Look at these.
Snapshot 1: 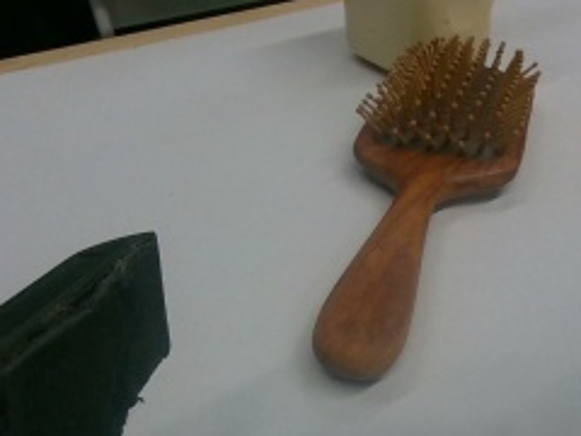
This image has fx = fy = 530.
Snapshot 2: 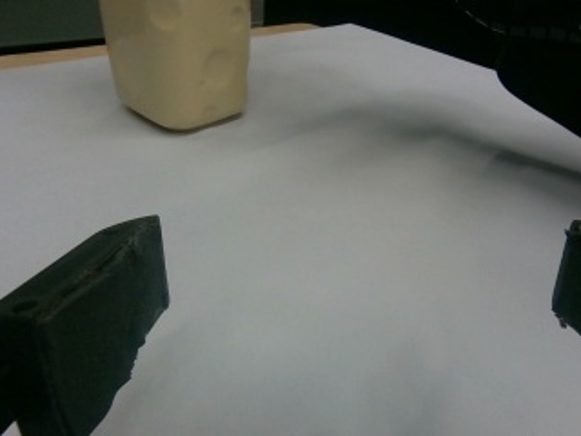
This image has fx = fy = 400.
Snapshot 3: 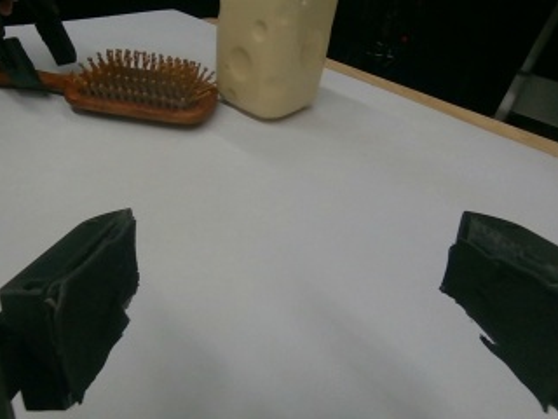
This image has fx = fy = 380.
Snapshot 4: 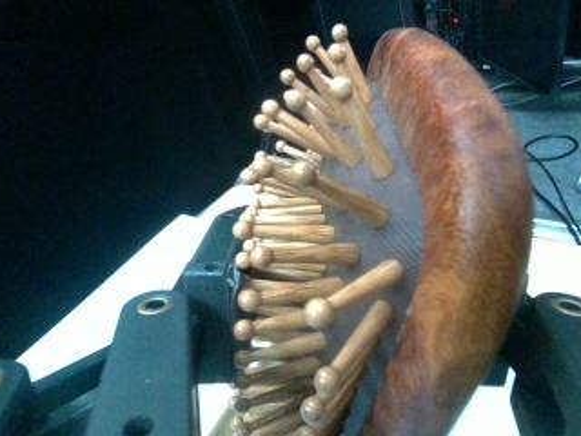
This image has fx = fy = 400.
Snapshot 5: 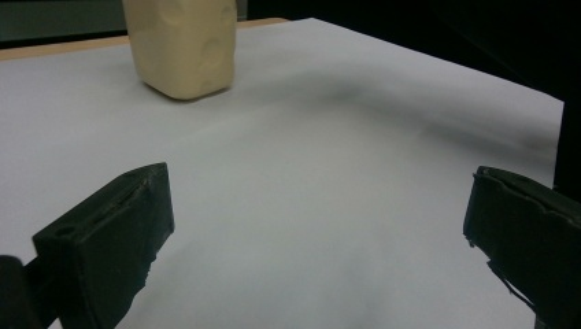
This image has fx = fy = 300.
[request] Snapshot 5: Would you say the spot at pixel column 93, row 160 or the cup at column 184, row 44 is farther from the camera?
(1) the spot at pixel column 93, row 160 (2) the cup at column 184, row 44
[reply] (2)
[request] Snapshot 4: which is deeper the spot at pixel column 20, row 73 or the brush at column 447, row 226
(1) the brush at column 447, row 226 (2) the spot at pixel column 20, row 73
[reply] (2)
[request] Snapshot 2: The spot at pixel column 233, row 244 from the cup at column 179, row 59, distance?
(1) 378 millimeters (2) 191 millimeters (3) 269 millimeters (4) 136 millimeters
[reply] (4)
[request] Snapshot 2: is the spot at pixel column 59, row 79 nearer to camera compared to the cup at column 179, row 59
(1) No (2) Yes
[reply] (1)
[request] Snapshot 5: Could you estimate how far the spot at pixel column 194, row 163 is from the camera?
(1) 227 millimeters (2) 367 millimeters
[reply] (1)
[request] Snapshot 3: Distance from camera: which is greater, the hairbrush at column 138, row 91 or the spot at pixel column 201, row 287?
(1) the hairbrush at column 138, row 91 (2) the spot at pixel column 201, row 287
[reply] (1)
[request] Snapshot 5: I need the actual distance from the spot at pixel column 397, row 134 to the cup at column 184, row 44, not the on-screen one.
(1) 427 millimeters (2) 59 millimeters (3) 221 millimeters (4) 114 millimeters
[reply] (3)
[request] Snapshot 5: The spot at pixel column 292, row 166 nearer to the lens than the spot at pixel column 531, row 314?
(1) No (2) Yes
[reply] (1)
